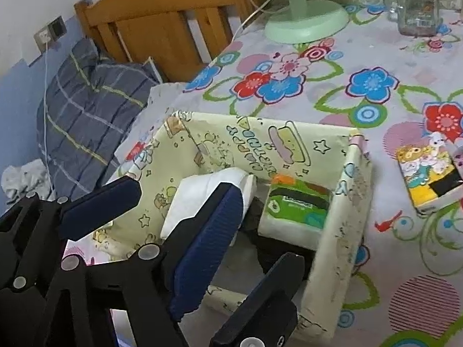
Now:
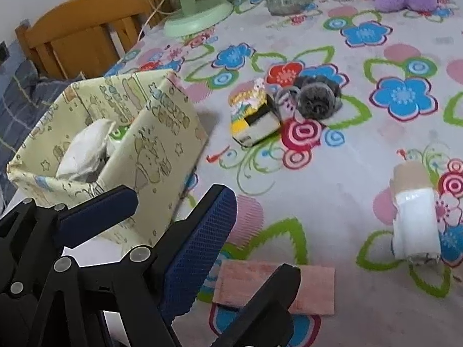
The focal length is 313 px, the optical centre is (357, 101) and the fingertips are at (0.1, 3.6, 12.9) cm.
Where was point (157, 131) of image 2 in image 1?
[350, 219]
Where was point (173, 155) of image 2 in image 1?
[355, 236]
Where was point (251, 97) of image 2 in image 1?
[429, 156]
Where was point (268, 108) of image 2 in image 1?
[456, 175]
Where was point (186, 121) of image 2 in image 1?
[366, 190]
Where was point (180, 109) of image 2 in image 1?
[364, 178]
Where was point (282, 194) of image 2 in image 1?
out of view
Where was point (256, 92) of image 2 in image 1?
[434, 150]
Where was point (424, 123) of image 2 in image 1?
out of view
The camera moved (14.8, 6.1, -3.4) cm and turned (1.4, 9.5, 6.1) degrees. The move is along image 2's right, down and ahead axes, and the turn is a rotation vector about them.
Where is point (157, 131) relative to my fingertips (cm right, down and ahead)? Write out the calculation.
In image 1: (350, 219)
Lens distortion: too large to triangulate
Depth: about 23.5 cm
Right of the camera: about -17.7 cm
Down from the camera: about 2.7 cm
Offset = (right, down, depth) - fingertips = (-17.7, 2.7, 23.5) - (0.1, 3.6, 12.9) = (-17.8, -0.9, 10.6) cm
If I closed now, would that point be between the fingertips? no
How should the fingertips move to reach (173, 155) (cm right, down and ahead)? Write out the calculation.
In image 1: (355, 236)
Lens distortion: too large to triangulate
Depth: about 25.8 cm
Right of the camera: about -17.5 cm
Down from the camera: about 5.1 cm
Offset = (right, down, depth) - fingertips = (-17.5, 5.1, 25.8) - (0.1, 3.6, 12.9) = (-17.6, 1.5, 12.9) cm
If I closed now, would that point be between the fingertips? no
